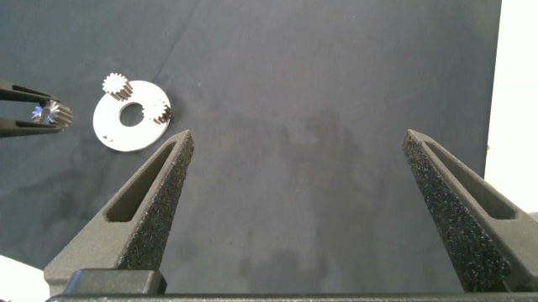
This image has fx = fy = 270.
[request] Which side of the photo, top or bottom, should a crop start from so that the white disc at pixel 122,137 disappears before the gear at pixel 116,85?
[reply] bottom
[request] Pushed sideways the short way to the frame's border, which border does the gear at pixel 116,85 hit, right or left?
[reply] left
